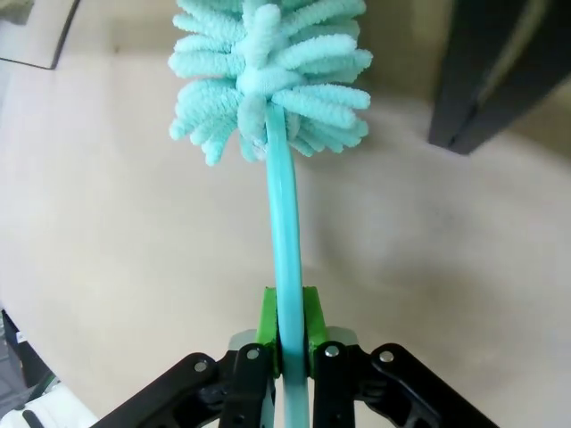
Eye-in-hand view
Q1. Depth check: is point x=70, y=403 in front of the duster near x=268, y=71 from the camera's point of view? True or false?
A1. False.

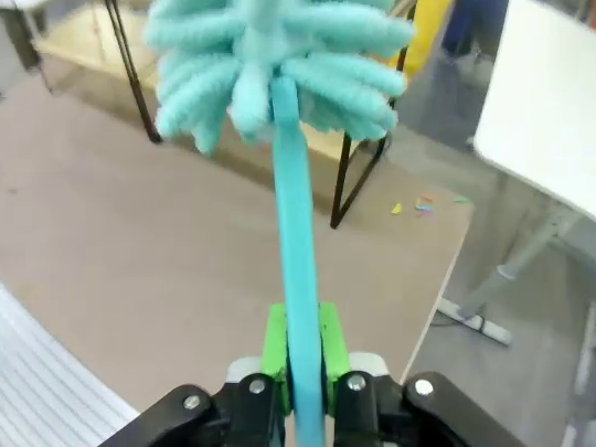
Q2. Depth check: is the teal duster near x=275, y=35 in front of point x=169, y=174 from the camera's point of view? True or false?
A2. True.

